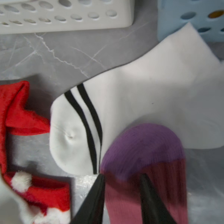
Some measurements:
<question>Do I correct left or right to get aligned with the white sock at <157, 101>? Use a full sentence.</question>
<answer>From the hand's current position, the white sock at <157, 101> is to the right.</answer>
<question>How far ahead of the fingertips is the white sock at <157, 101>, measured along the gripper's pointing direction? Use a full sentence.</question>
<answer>Moving straight along its axis, the tool tip reaches the level of the white sock at <157, 101> after 0.041 m.</answer>
